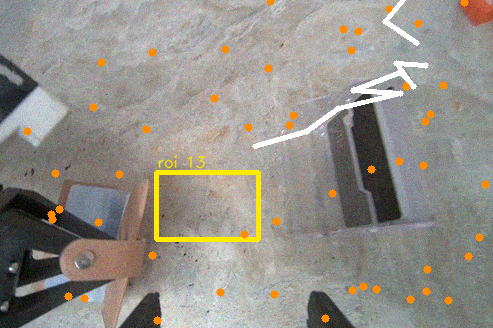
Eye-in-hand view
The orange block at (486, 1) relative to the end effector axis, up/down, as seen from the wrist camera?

Up: 108 mm

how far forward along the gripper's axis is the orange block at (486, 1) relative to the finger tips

224 mm

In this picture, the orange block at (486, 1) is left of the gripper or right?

Right

